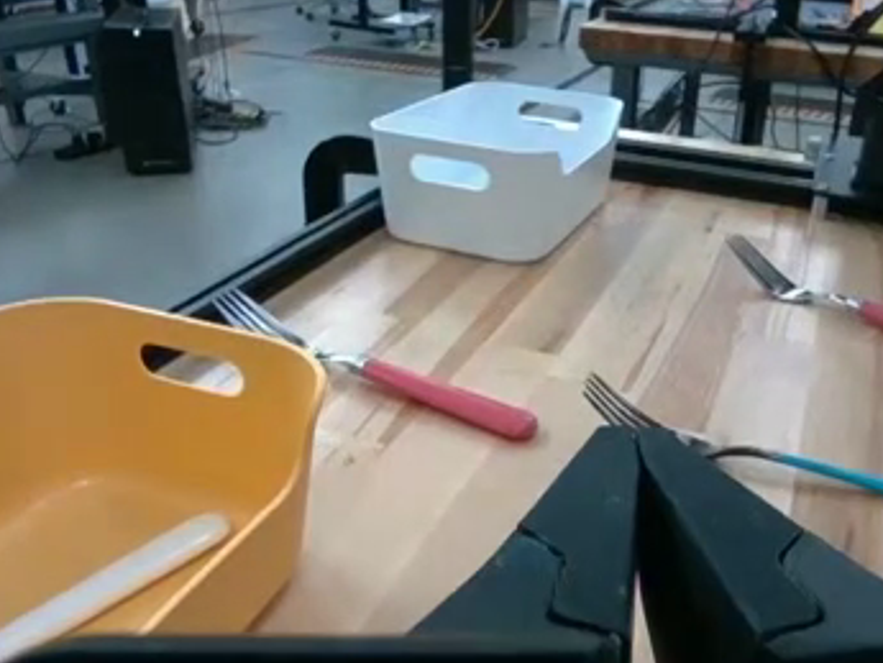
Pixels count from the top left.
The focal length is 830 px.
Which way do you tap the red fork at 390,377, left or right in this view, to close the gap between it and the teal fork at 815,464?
right
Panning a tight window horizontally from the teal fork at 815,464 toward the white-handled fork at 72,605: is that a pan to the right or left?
left
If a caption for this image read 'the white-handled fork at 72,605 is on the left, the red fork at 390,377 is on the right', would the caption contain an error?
no
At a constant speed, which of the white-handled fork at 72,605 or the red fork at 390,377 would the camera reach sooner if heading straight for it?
the white-handled fork
